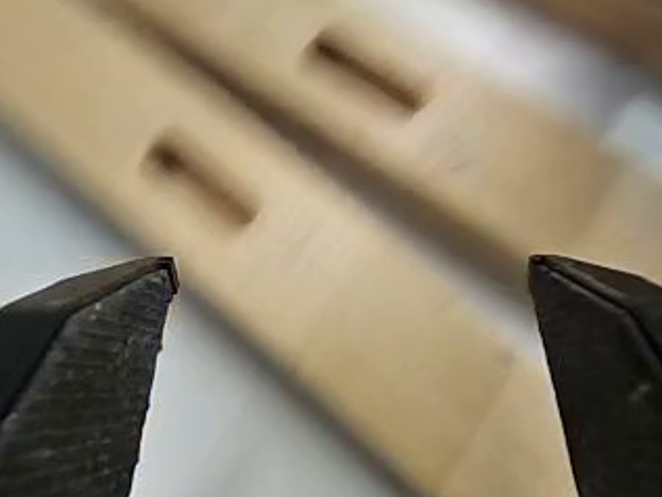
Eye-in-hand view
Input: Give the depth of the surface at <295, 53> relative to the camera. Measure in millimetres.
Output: Its depth is about 163mm.
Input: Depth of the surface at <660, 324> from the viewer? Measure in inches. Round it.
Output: It's roughly 3in from the lens.
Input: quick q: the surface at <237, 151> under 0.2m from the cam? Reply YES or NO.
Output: YES.
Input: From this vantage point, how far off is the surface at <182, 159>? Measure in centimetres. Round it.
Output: 16cm.
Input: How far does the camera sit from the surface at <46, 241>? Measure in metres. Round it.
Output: Approximately 0.16m.
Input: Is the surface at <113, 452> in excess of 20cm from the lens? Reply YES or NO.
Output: NO.
